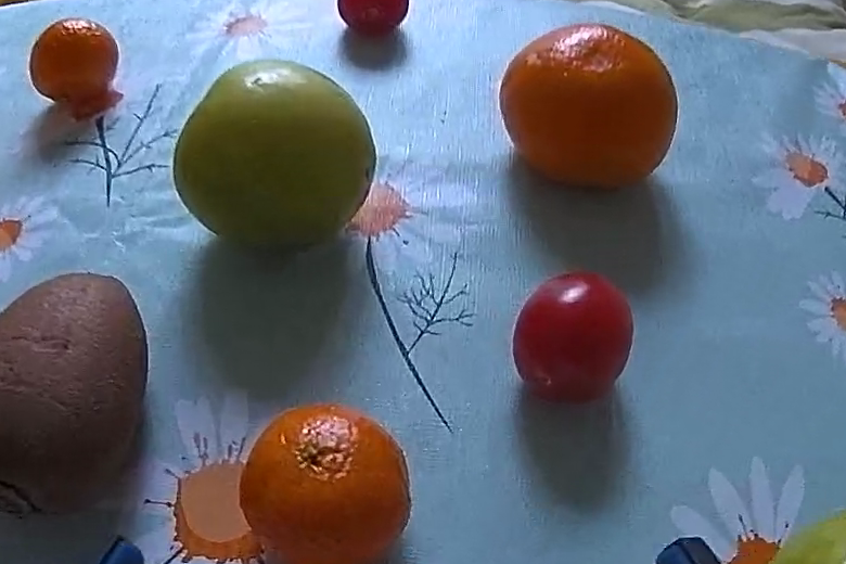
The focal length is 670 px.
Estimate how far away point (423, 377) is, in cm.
17.5
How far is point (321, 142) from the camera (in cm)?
16.6
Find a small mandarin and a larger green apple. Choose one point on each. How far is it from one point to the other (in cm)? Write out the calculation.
Small mandarin: at (325, 487), depth ~ 12.8 cm
Larger green apple: at (274, 151), depth ~ 16.2 cm
Offset across the image ~ 8.0 cm
Depth offset = 16.2 - 12.8 = 3.4 cm
Straight-line distance = sqrt(offset across the image**2 + depth offset**2) = sqrt(8.0**2 + 3.4**2) = 8.7 cm
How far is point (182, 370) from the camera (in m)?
0.176
